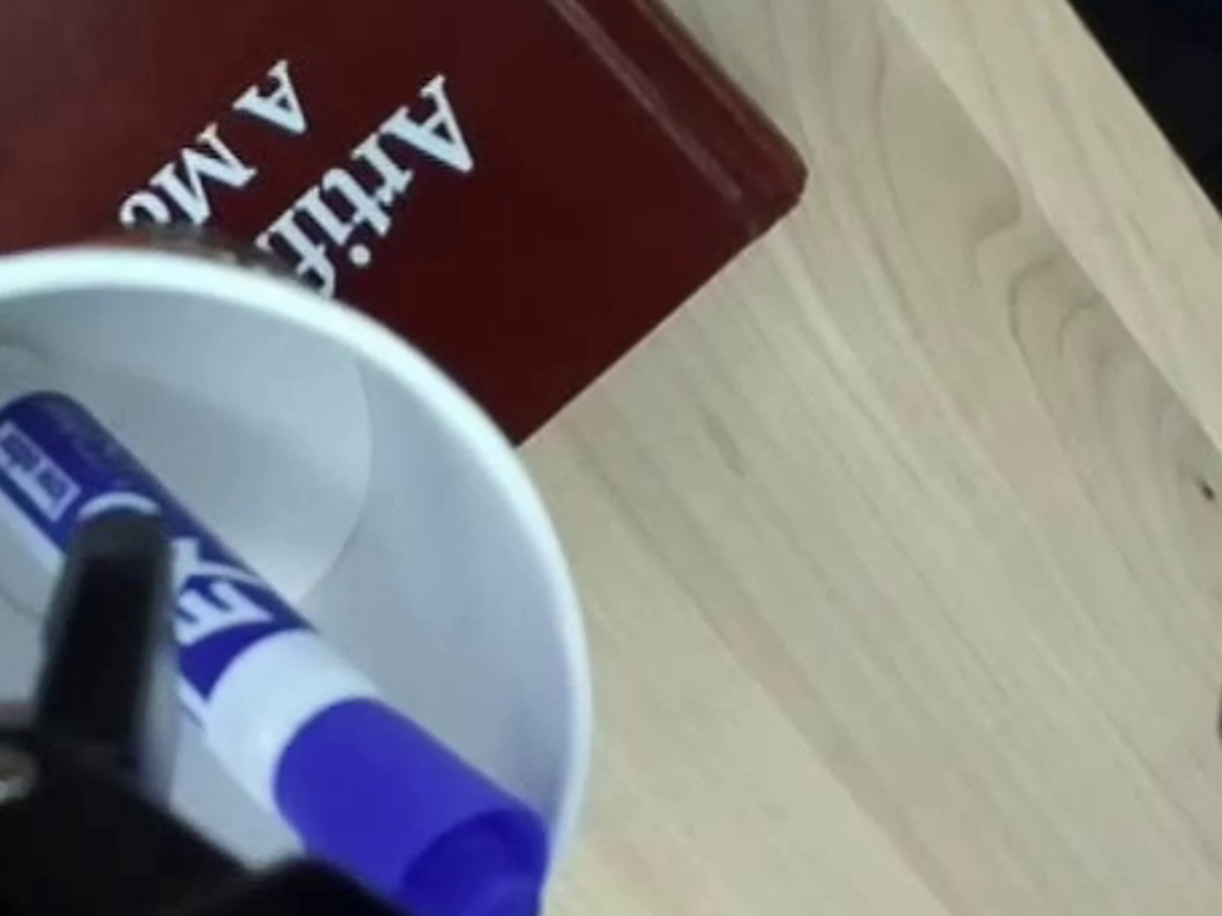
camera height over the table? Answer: 31.3 centimetres
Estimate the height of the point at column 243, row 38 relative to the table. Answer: 3.8 centimetres
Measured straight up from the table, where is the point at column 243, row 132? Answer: 3.8 centimetres
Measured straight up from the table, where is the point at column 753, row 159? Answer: 3.8 centimetres
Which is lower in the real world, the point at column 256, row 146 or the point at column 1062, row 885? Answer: the point at column 1062, row 885
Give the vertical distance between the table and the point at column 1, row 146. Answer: 3.7 centimetres
